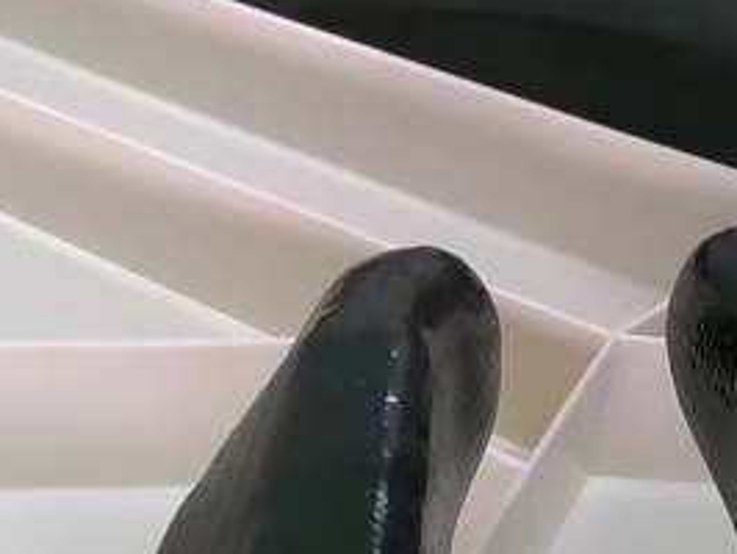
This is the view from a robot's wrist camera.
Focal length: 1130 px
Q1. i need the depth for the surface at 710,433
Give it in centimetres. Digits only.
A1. 9.2

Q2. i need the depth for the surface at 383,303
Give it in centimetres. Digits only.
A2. 8.4

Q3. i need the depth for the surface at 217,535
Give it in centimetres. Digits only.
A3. 6.6

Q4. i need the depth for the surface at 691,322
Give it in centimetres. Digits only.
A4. 9.0

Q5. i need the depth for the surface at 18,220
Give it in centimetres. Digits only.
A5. 19.5

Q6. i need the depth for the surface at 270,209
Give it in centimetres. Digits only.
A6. 16.6

